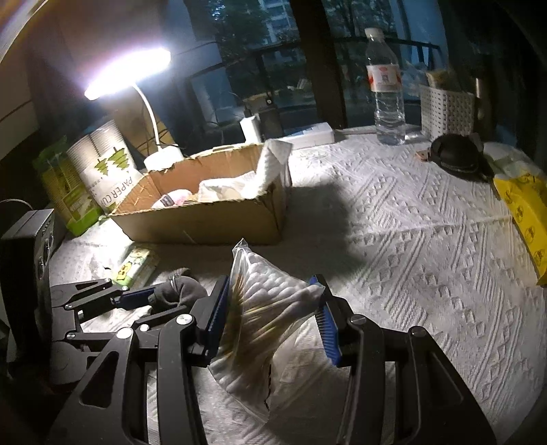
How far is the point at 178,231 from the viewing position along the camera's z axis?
23.8 cm

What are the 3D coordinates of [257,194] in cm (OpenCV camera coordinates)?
(-1.2, -2.6, 18.8)

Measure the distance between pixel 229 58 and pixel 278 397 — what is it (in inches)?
25.35

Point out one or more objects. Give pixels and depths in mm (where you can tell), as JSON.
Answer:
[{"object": "paper cup pack", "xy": [106, 164], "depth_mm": 362}, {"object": "white textured tablecloth", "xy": [410, 240], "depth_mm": 173}, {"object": "water bottle", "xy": [386, 86]}, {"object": "lit desk lamp", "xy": [130, 72], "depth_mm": 217}]

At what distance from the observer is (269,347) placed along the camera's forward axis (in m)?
0.090

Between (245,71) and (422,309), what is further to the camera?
(245,71)

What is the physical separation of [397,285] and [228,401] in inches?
6.34

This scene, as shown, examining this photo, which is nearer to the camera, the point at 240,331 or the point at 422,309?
the point at 240,331

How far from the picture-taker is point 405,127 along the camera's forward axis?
0.303 m

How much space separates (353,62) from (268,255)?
0.493 metres

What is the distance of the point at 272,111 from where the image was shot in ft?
1.221

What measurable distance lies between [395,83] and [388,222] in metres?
0.251

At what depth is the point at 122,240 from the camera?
313 millimetres

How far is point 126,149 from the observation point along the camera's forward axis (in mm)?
397

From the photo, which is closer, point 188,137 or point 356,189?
point 356,189

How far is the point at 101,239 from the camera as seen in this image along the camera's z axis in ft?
1.122

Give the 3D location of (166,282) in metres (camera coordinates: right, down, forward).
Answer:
(-0.098, 0.055, 0.176)

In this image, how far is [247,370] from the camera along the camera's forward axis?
86mm
